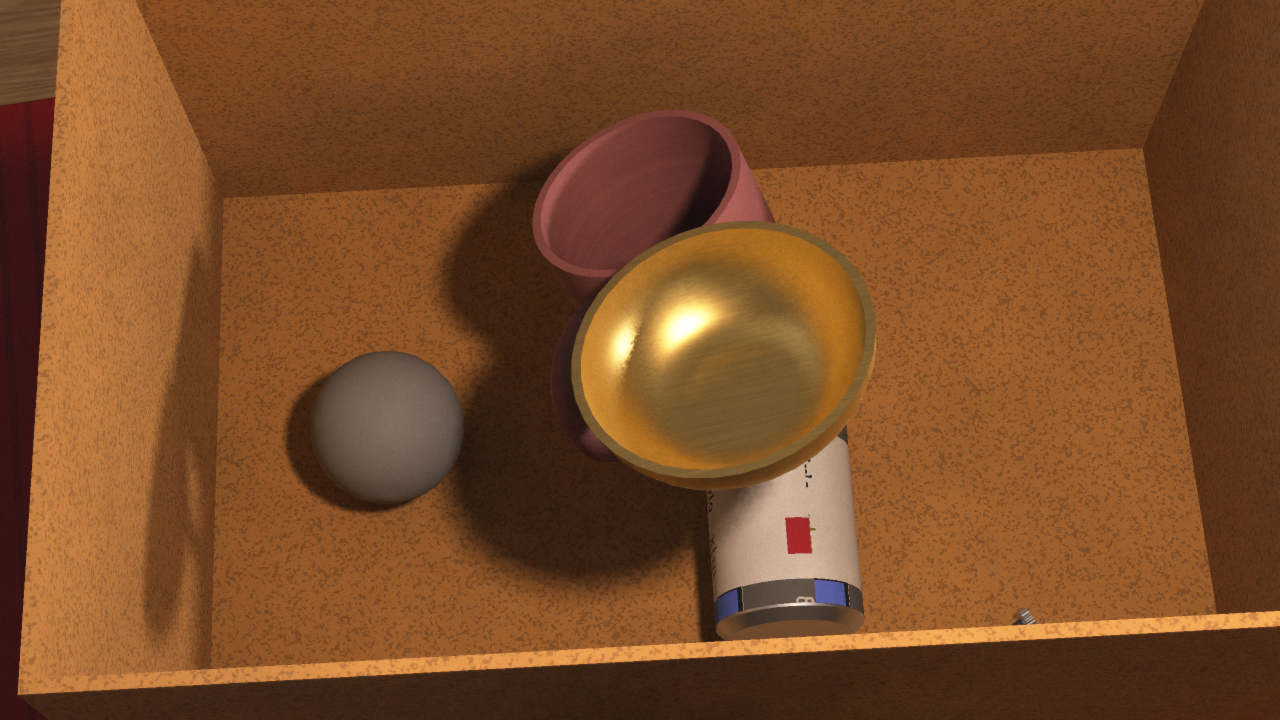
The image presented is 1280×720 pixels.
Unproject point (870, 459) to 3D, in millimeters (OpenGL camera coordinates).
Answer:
(88, -38, -808)

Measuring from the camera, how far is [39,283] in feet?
2.778

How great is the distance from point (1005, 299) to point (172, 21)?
0.334 metres

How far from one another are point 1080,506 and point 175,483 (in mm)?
334

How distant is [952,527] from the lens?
0.797 metres

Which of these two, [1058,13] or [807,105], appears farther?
[807,105]

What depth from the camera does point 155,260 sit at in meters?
0.728

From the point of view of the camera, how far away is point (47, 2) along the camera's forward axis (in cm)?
175.3

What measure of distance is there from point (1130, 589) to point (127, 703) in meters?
0.385

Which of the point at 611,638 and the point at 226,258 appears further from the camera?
the point at 226,258

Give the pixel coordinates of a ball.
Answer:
(387, 427)

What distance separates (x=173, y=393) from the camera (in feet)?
2.444

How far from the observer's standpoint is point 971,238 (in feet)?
2.764

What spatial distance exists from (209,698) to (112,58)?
0.738 ft

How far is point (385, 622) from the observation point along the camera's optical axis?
0.787 meters

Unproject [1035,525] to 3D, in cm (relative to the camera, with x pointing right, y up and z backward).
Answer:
(14.9, -6.2, -79.7)

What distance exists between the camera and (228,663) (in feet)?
2.568

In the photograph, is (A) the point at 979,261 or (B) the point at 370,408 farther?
(A) the point at 979,261
